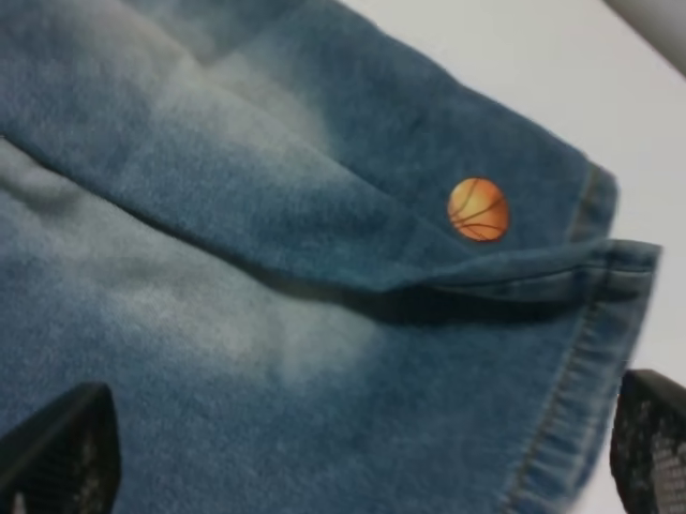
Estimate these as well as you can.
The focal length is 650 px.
**What's the camera depth reading for the denim at pixel x=215, y=214? Measure in mm. Answer in JSON.**
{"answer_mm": 234}

**Give the 3D distance separating the denim at pixel x=215, y=214 and the surface at x=512, y=231. Measure in mm. Answer in JSON.**
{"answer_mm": 121}

**How far apart, point to point, are the surface at x=494, y=468 and the surface at x=417, y=421? Measure in mm. Answer in JSON.**
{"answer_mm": 34}

**The surface at x=506, y=94 and the surface at x=121, y=115: distance? Measure in mm. Answer in JSON.**
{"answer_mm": 170}

